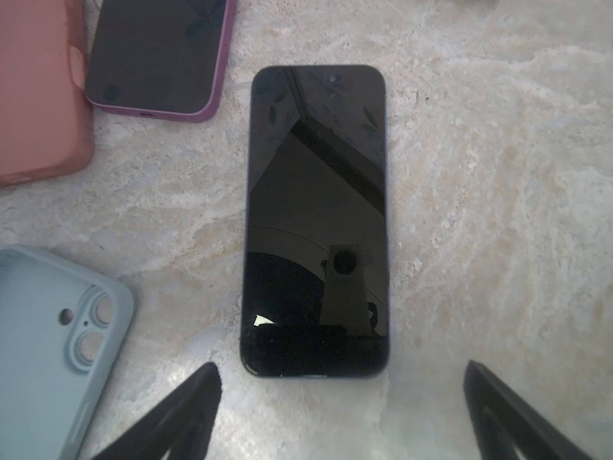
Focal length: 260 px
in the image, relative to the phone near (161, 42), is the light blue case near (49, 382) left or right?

left

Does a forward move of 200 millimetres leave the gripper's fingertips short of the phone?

no

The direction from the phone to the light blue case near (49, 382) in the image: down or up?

down

